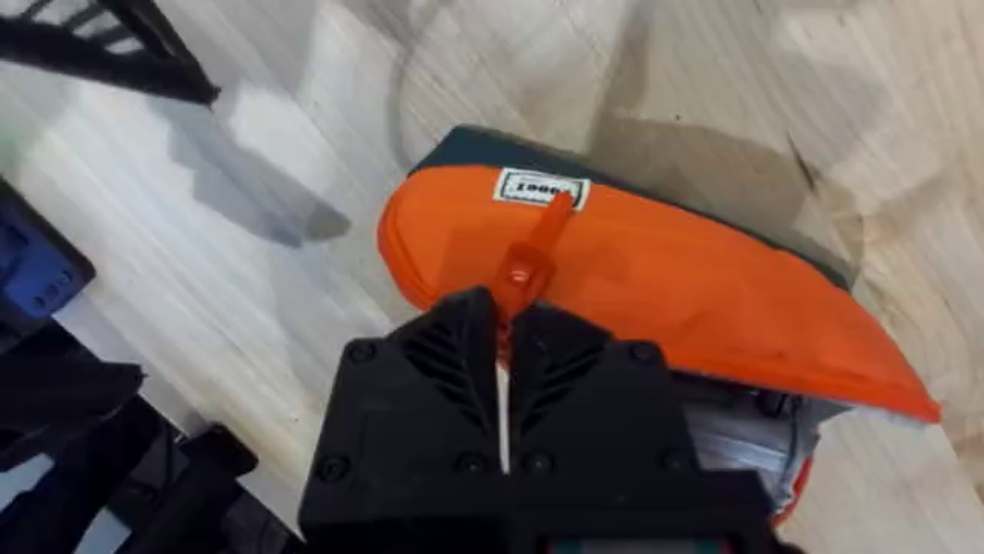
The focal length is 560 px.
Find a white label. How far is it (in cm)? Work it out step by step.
Pixel: (528, 186)
Opposite edges: (497, 183), (588, 194)
Apparent span = √((588 − 497)² + (194 − 183)²) = 92 px
Physical span ≈ 3.8 cm
Distance from the camera = focal length × physical span ÷ apparent span = 560 × 3.8 ÷ 92 = 23.1 cm
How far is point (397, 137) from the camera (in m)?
0.277
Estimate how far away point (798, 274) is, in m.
0.220
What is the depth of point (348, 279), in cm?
32.5
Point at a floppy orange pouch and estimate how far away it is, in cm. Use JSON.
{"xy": [684, 283], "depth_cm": 21.2}
